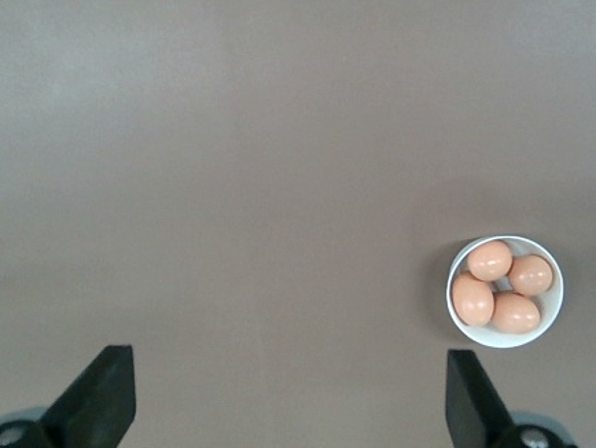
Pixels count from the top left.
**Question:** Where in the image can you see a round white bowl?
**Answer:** column 506, row 341

